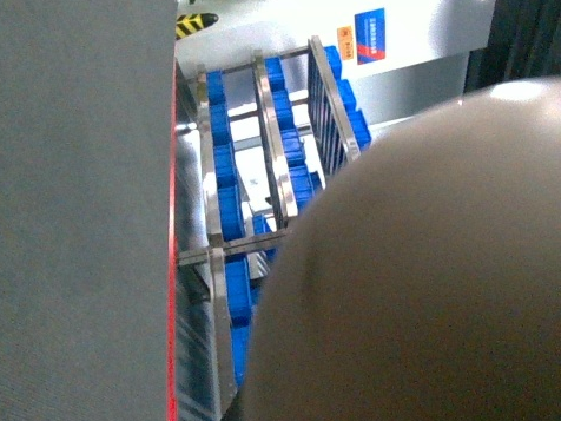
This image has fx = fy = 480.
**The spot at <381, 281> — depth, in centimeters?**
6.9 centimetres

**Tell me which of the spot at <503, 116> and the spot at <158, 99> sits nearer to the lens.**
the spot at <503, 116>

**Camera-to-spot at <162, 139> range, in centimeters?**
84.2 centimetres

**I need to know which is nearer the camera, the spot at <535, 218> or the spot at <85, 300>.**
the spot at <535, 218>

